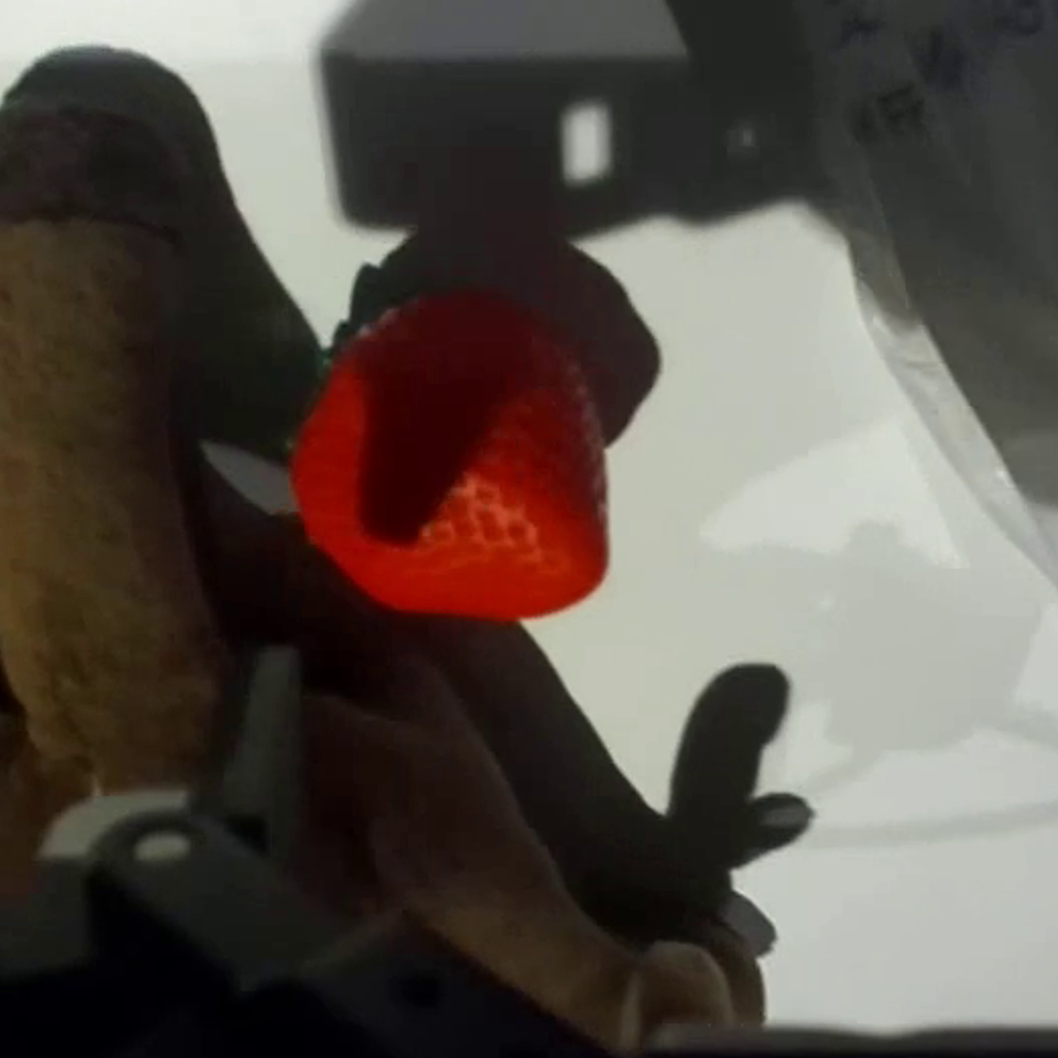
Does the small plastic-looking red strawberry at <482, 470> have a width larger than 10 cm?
no
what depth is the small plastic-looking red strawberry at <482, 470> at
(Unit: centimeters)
19.0 cm
